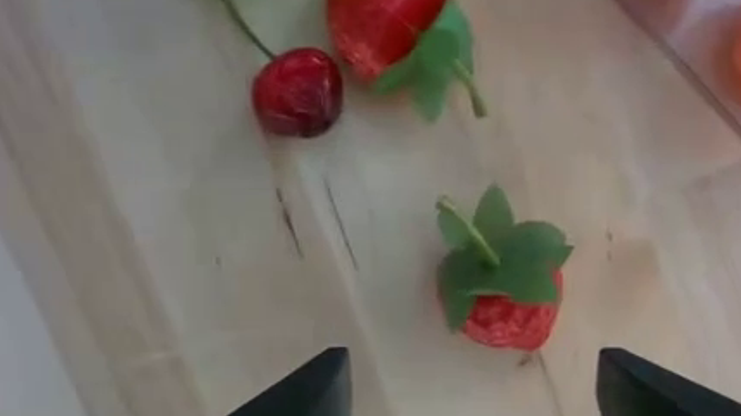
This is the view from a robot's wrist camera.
How wide is the cherry near [297, 94] from the gripper's point of view?
1: 3 mm 2: 21 mm 3: 10 mm 4: 5 mm

2

If I'm looking through this camera, how far away is the small strawberry near [503, 296]?
1: 255 mm 2: 130 mm

2

From this vantage point, how far off is the cherry near [297, 94]?
1: 89 mm 2: 42 mm 3: 130 mm 4: 61 mm

3

